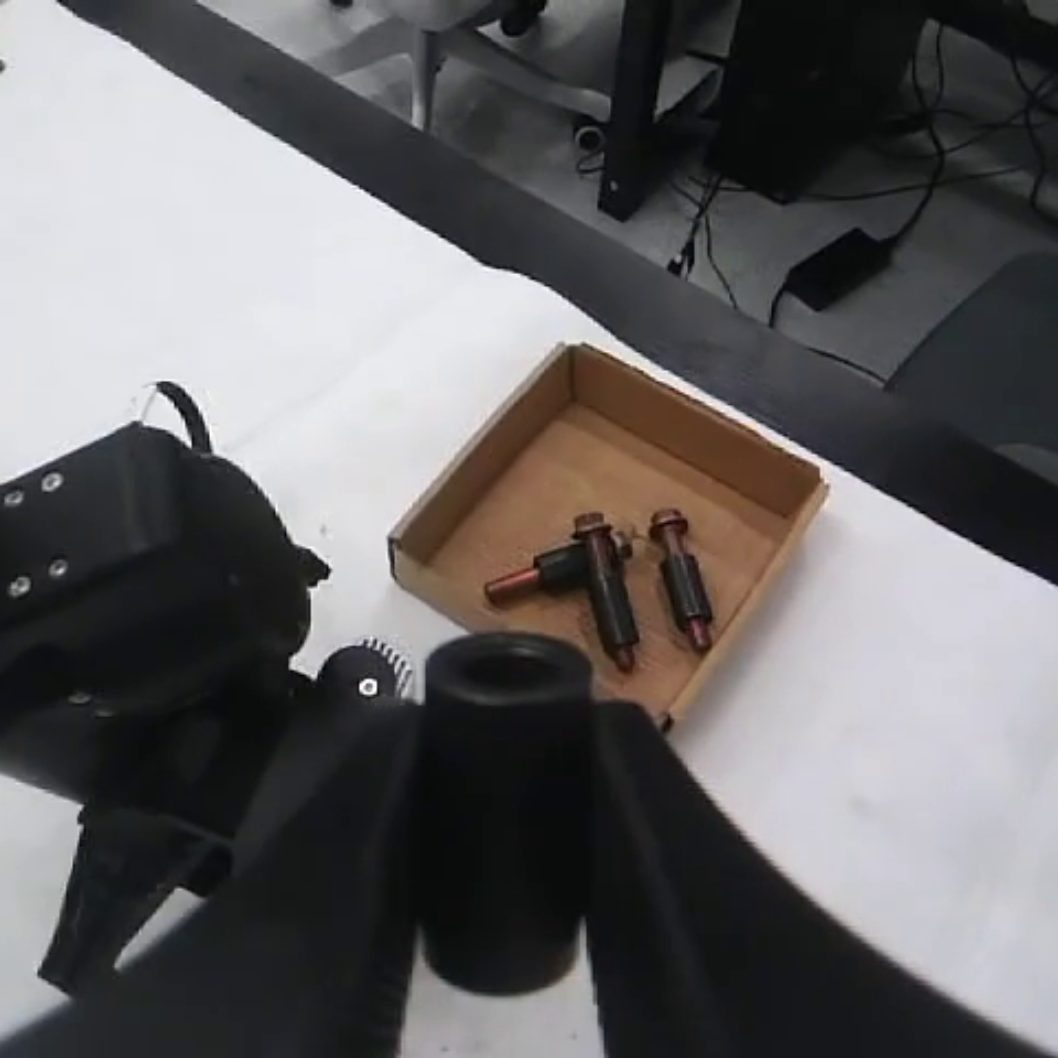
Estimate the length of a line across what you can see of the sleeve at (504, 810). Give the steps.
Actual size: about 3.6 cm
Endpoints: (498, 995), (510, 634)
Size in pixels = sqrt((510 - 498)^2 + (995 - 634)^2) = 361 px
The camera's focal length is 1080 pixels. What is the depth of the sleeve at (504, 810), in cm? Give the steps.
Distance from the camera = focal length * actual size / size in pixels = 1080 * 3.6 / 361 = 10.8 cm
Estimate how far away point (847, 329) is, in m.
1.576
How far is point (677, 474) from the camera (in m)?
0.564
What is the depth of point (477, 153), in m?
1.759
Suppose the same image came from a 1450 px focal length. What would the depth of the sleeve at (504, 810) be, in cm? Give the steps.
Distance from the camera = focal length * actual size / size in pixels = 1450 * 3.6 / 361 = 14.5 cm
